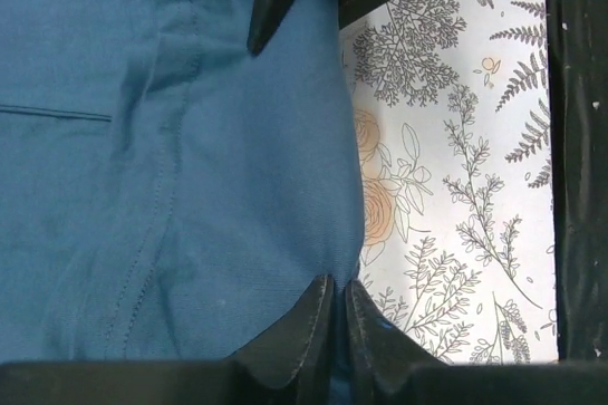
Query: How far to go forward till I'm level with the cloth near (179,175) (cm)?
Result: 7.2 centimetres
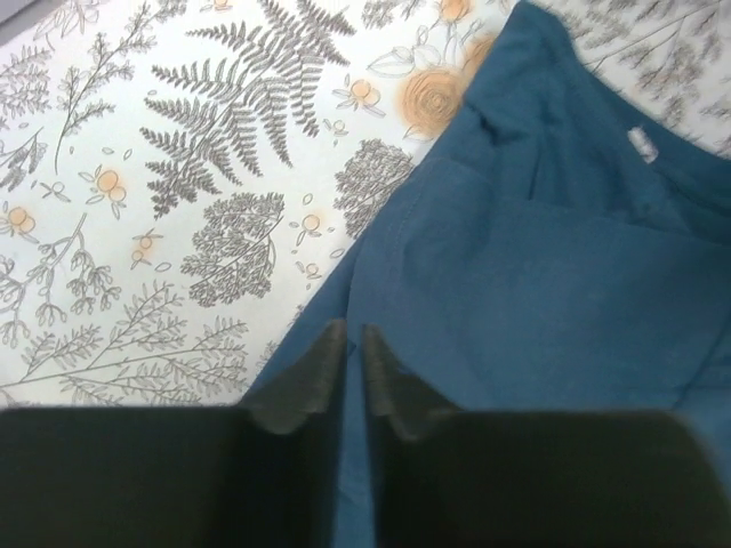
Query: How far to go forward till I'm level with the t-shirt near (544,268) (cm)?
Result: 6.9 centimetres
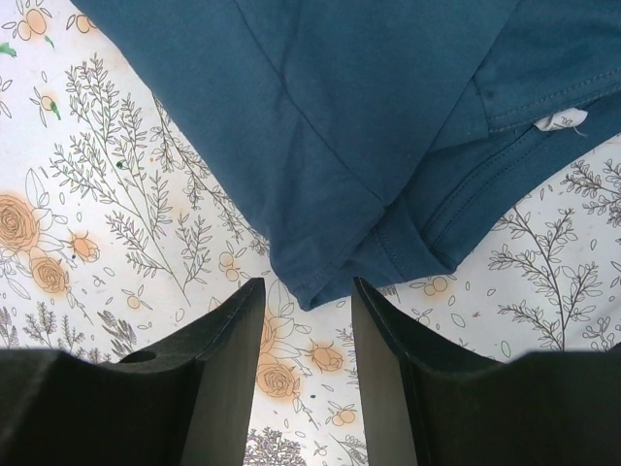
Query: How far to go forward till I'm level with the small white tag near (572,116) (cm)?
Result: 6.5 centimetres
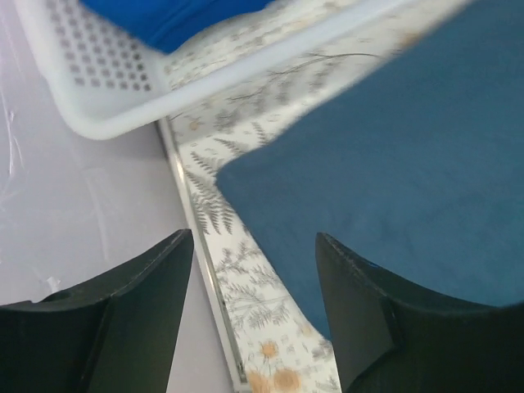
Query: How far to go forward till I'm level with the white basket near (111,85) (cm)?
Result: 16.1 centimetres
